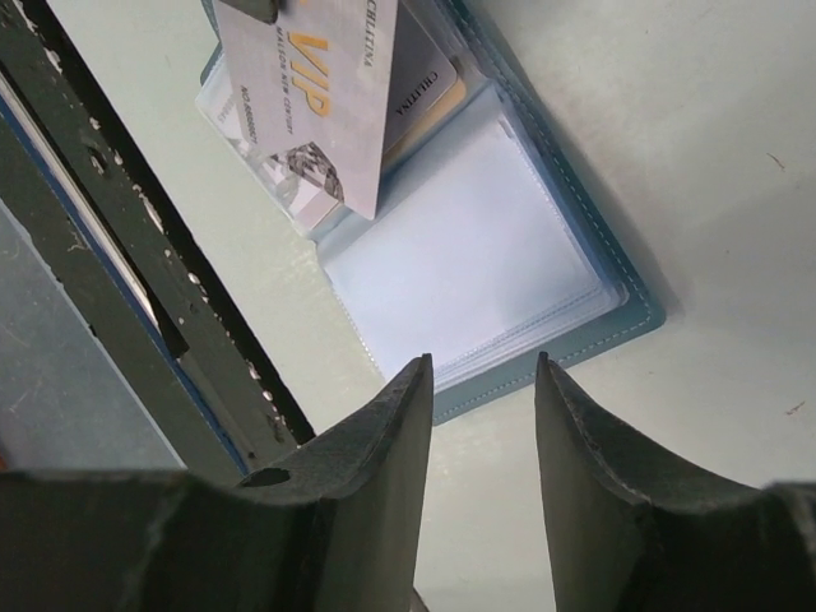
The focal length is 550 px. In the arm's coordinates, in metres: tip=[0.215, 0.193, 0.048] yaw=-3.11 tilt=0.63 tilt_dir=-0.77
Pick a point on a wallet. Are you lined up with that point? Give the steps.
Wallet: at (485, 277)
Where the gripper would land, going straight down: (519, 328)
Error right in the image ≈ -0.013 m
Error up in the image ≈ 0.014 m
Image right, in the arm's axes = (cos(yaw), sin(yaw)) = (cos(-3.11), sin(-3.11)) = (-1.000, -0.032)
Image up, in the arm's axes = (-sin(yaw), cos(yaw)) = (0.032, -1.000)
Move = error right × image right + error up × image up = -0.013 × (-1.000, -0.032) + 0.014 × (0.032, -1.000) = (0.013, -0.014) m
New position = tip + move = (0.215, 0.193) + (0.013, -0.014) = (0.228, 0.179) m
Length of the move = √(0.013² + (-0.014)²) = 0.019 m
Lined up (within 0.02 m)? 0.019 < 0.02, so yes
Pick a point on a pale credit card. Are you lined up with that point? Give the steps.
Pale credit card: at (309, 63)
Where the gripper would land, going straight down: (519, 328)
Error right in the image ≈ -0.054 m
Error up in the image ≈ 0.075 m
Image right, in the arm's axes = (cos(yaw), sin(yaw)) = (cos(-3.11), sin(-3.11)) = (-1.000, -0.032)
Image up, in the arm's axes = (-sin(yaw), cos(yaw)) = (0.032, -1.000)
Move = error right × image right + error up × image up = -0.054 × (-1.000, -0.032) + 0.075 × (0.032, -1.000) = (0.056, -0.073) m
New position = tip + move = (0.215, 0.193) + (0.056, -0.073) = (0.271, 0.120) m
Length of the move = √(0.056² + (-0.073)²) = 0.092 m
Lined up (within 0.02 m)? 0.092 ≥ 0.02, so no
